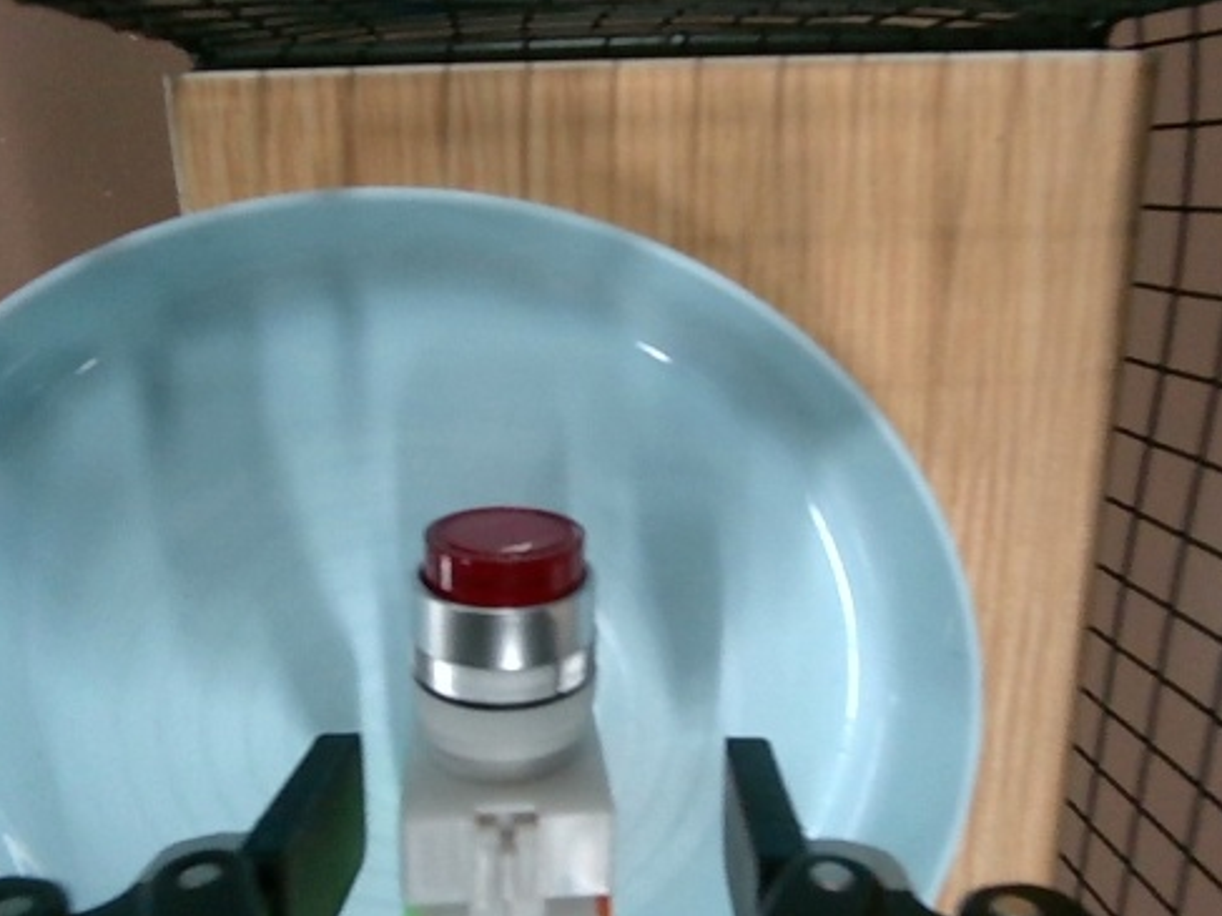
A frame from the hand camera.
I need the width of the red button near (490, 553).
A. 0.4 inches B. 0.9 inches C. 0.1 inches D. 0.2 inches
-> B. 0.9 inches
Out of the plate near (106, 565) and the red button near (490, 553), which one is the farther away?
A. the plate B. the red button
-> A. the plate
